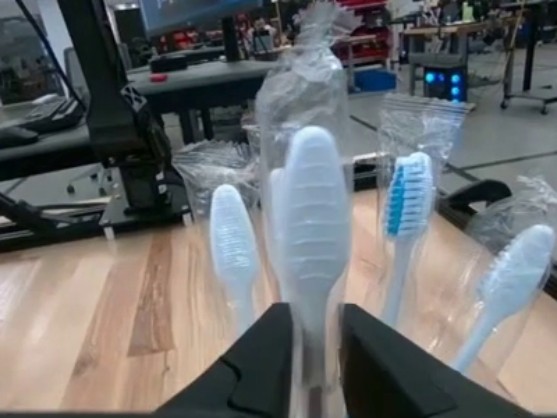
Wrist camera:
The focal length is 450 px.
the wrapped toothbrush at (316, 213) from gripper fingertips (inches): 1.1
